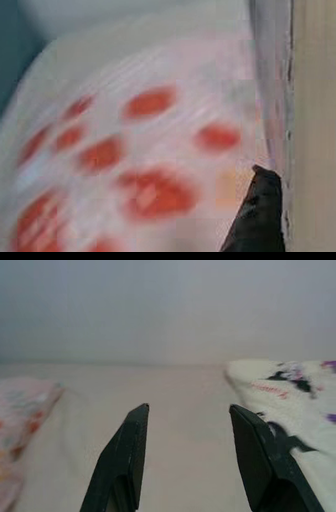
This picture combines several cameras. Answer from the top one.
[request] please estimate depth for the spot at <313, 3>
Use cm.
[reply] 5.5 cm from the camera.
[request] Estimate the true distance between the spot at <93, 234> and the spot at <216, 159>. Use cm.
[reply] 12.3 cm
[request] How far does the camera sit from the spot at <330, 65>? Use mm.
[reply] It's roughly 56 mm from the lens.
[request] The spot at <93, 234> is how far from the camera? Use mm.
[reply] I'd say 426 mm.
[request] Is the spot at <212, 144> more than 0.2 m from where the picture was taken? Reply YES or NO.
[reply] YES
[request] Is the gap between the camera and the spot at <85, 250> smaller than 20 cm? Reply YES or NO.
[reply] NO
